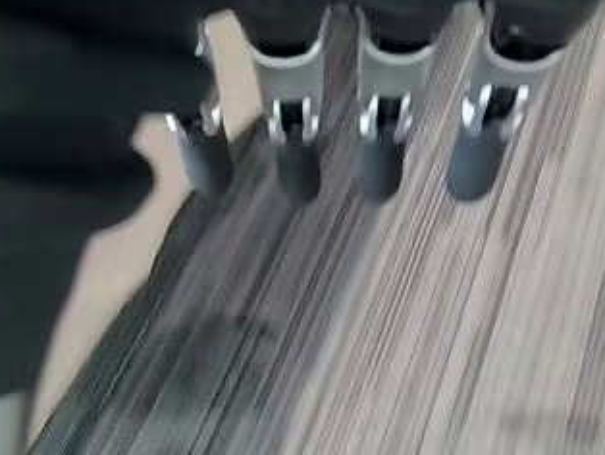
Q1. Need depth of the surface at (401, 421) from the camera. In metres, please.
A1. It's 0.587 m away.

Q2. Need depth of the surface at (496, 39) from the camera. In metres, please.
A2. It's 0.125 m away.

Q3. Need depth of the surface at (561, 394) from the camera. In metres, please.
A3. It's 0.586 m away.

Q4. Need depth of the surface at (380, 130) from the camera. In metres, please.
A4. It's 0.168 m away.

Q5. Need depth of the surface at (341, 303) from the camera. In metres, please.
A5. It's 0.666 m away.

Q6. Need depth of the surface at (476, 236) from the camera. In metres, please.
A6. It's 0.696 m away.

